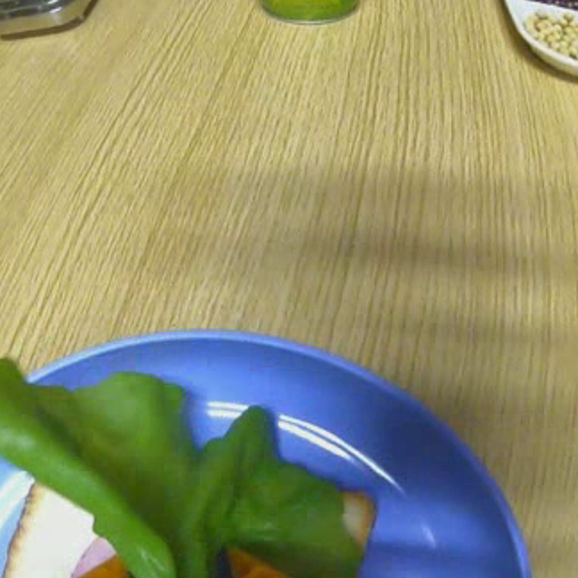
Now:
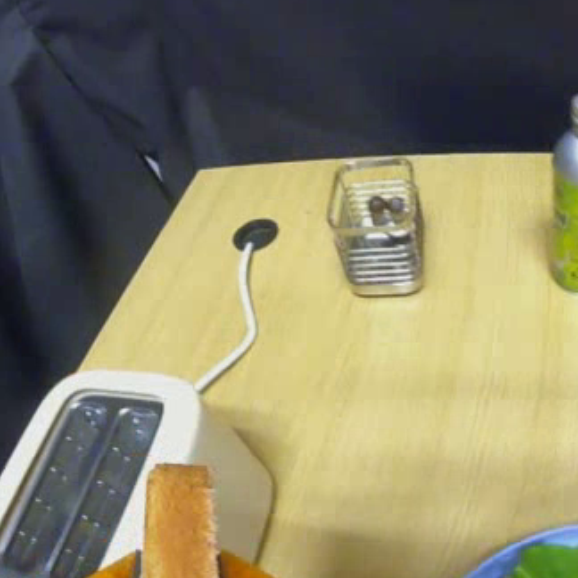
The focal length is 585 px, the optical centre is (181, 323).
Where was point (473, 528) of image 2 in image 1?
[54, 322]
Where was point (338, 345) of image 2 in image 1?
out of view
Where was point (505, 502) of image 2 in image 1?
[111, 281]
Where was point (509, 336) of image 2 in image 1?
[174, 65]
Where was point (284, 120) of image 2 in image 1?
out of view
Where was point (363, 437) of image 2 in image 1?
out of view
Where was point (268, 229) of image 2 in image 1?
out of view
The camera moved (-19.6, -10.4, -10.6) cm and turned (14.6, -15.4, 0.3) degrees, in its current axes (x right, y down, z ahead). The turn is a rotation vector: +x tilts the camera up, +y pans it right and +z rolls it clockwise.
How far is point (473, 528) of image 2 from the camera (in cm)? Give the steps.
In image 1: (54, 322)
Lens distortion: too large to triangulate
Depth by eye ≈ 35.8 cm
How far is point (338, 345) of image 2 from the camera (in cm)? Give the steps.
In image 1: out of view, so can't triangulate
Depth by eye ≈ 52.7 cm
